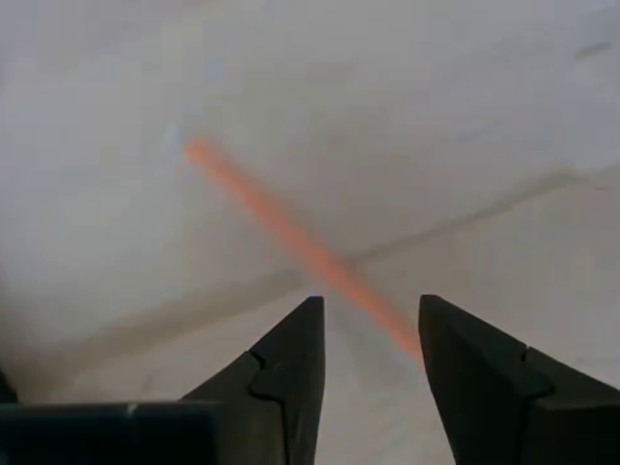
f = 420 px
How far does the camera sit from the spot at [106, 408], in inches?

The spot at [106, 408] sits about 1.4 inches away.

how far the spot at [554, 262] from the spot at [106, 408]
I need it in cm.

Roughly 14.5 centimetres in a straight line.

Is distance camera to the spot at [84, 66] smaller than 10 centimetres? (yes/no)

no

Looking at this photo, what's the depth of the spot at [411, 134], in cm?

I'd estimate 13.2 centimetres.

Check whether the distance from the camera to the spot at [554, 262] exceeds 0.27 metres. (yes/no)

no

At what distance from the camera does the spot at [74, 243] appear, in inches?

5.6 inches from the camera.

